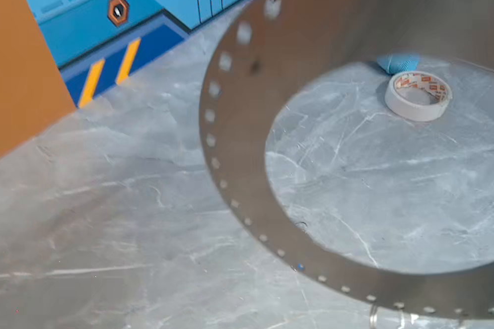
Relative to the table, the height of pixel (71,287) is 0.0 centimeters.
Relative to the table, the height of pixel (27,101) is 5.3 centimeters.
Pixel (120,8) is 10.9 centimeters above the table.
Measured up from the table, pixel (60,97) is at 3.2 centimeters.
